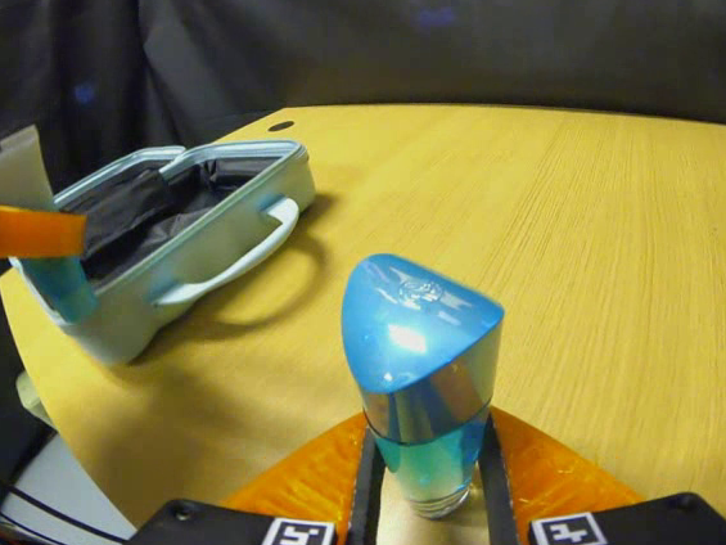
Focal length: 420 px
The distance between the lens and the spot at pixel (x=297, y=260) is 0.400 m.
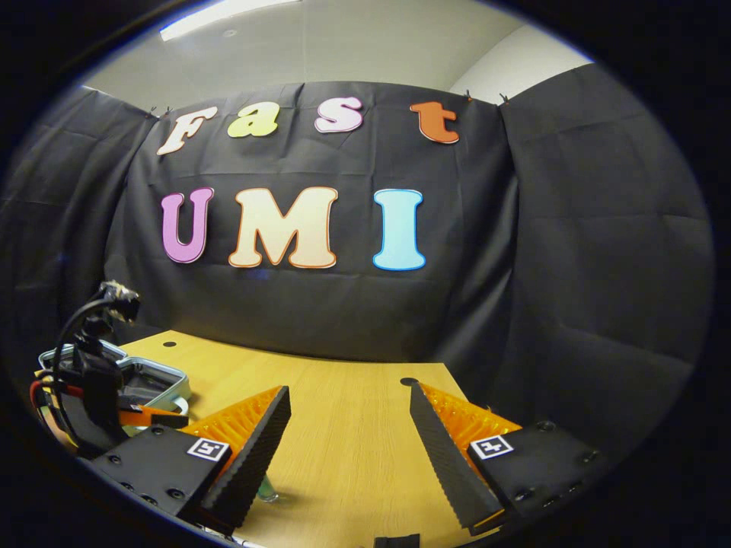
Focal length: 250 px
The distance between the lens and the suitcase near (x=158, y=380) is 0.390 m.
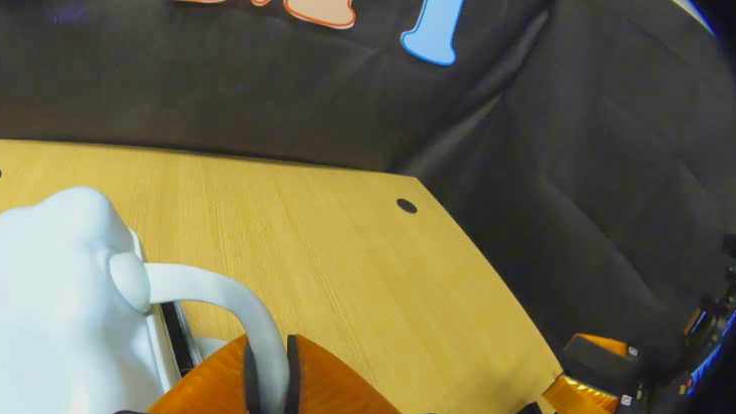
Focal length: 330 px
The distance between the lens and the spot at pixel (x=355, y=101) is 0.653 m.
